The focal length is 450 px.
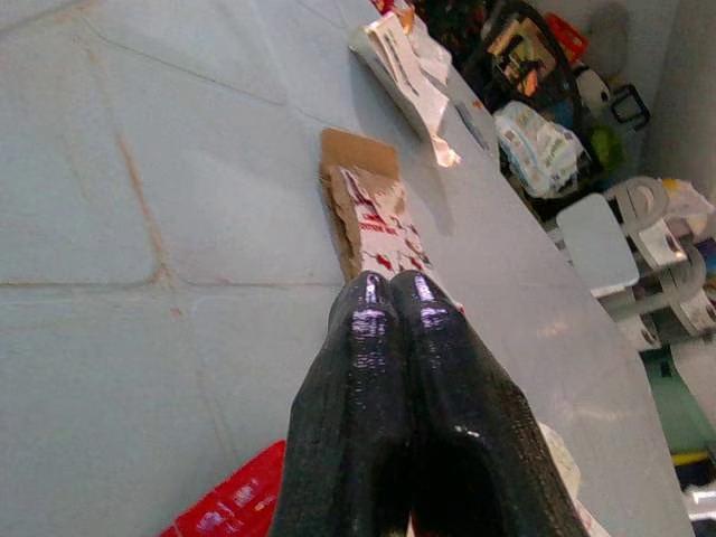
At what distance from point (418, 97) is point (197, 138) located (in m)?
0.235

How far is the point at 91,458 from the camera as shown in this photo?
11.8cm

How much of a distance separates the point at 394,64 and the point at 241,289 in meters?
0.264

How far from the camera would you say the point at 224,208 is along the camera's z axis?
0.610 feet

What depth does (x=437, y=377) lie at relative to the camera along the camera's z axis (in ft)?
0.205

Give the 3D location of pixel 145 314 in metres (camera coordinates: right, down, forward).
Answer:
(-0.067, 0.017, 0.144)

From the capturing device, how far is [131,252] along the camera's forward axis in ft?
0.489

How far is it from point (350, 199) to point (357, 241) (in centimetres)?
2.2

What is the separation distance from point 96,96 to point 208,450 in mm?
129

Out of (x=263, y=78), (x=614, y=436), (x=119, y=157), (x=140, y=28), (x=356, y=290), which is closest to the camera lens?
(x=356, y=290)

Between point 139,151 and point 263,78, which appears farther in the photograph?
point 263,78

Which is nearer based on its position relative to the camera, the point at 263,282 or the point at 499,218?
the point at 263,282

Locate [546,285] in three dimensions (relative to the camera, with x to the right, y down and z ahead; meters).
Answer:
(0.191, 0.025, 0.459)

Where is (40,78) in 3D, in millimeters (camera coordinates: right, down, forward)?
(-105, -60, 152)

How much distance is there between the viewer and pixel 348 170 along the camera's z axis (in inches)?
9.70

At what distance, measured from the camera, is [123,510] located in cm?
11.9

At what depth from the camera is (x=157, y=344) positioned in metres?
0.143

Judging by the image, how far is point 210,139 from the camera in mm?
196

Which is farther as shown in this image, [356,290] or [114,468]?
[114,468]

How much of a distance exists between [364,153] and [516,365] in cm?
19.0

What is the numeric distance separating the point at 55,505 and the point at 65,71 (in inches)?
5.42

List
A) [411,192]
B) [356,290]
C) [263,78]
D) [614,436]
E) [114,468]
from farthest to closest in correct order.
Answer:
[614,436] → [411,192] → [263,78] → [114,468] → [356,290]

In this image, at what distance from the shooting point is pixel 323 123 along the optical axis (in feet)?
0.883
